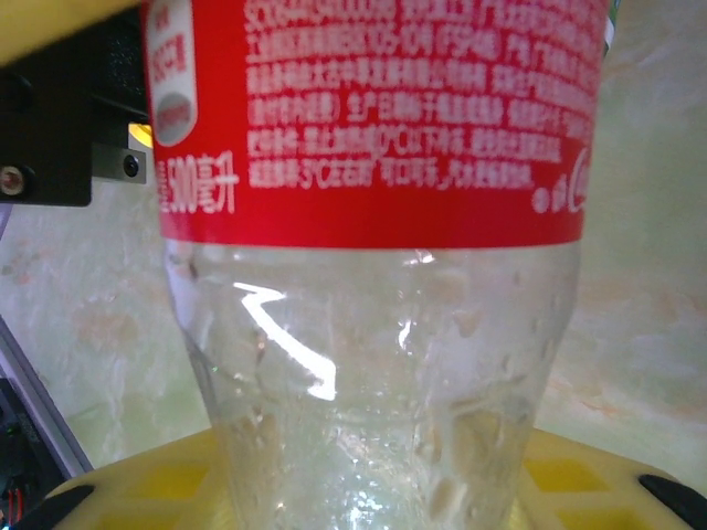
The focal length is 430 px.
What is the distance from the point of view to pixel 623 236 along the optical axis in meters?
0.158

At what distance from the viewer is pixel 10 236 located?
20.29 inches

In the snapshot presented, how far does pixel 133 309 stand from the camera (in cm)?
33.3

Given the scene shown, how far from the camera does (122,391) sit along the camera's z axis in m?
0.322

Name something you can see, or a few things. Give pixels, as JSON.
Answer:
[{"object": "bottle", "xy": [376, 221]}]

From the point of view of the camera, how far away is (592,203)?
6.55 inches

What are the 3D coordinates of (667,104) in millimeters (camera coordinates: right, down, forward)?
(115, -60, 158)

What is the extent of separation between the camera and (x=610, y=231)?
161 mm

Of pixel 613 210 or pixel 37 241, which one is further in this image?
pixel 37 241

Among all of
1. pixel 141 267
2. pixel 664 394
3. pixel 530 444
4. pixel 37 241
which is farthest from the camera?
pixel 37 241

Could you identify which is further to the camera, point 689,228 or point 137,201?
point 137,201

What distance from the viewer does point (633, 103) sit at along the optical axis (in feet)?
0.539

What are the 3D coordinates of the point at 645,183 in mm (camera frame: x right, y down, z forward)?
(107, -30, 157)

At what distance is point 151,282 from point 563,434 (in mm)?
290

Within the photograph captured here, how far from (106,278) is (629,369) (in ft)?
1.238

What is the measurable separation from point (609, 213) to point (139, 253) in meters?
0.324

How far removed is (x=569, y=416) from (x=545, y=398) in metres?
0.010

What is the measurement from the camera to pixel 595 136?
6.68 inches
